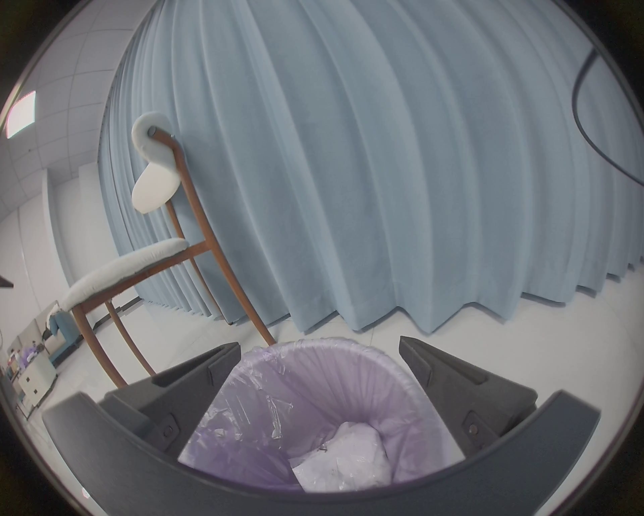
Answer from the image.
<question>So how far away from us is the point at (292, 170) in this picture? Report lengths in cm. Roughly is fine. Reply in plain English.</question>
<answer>I'd estimate 39 cm.</answer>
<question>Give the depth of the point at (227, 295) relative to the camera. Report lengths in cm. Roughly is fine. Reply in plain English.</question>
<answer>The point at (227, 295) sits about 67 cm away.</answer>
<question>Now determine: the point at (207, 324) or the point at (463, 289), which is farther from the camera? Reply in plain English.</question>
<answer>The point at (207, 324) is the more distant one.</answer>
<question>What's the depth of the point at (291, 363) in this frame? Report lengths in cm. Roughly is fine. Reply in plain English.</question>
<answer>Roughly 18 cm from the viewpoint.</answer>
